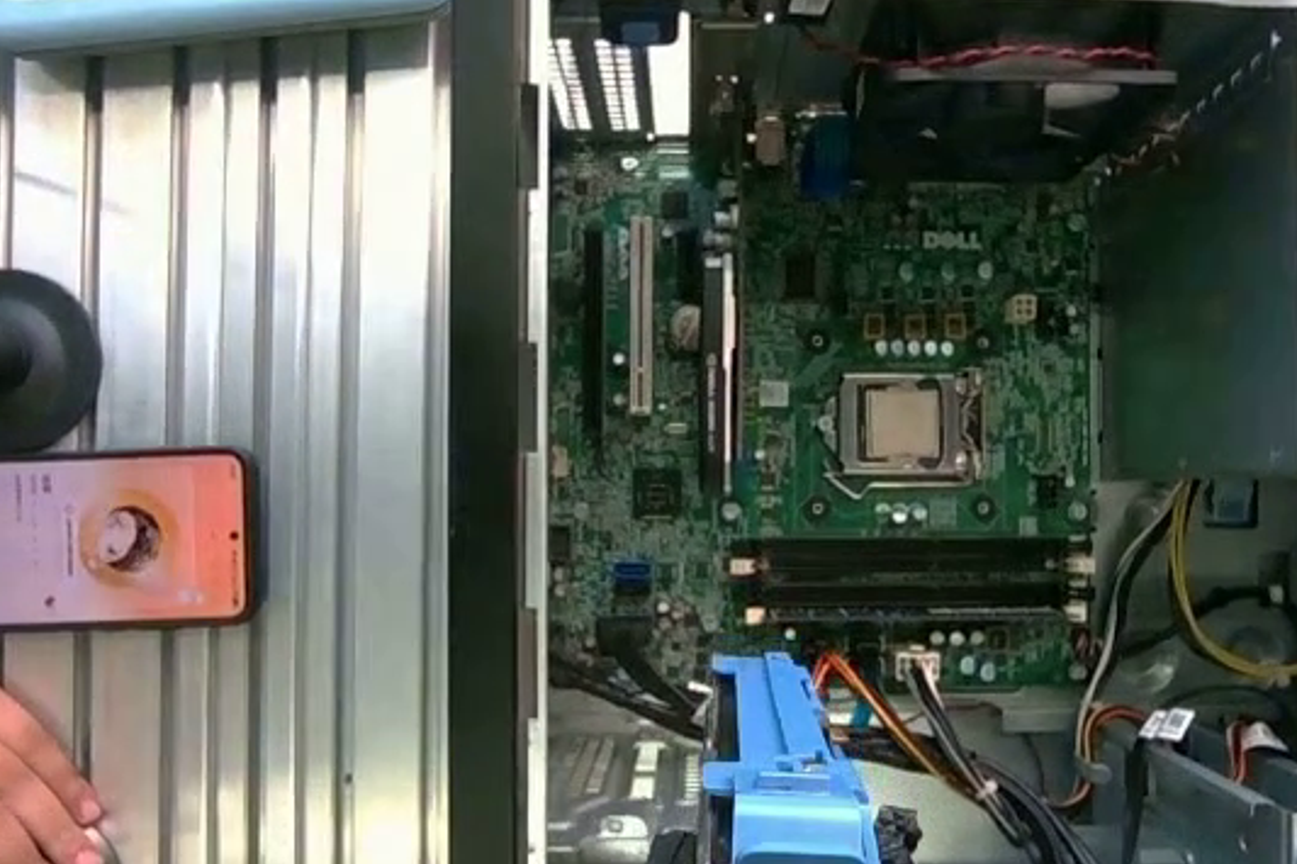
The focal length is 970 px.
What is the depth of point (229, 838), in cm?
43.6
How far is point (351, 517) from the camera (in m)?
0.438
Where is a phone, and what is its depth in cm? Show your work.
Location: (98, 539)
Opposite edges: (97, 453), (101, 624)
Size in pixels = sqrt((101 - 97)**2 + (624 - 453)**2) = 171 px
True size ~ 7.6 cm
Distance from the camera = focal length * true size / size in pixels = 970 * 7.6 / 171 = 43.1 cm
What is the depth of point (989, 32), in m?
0.289
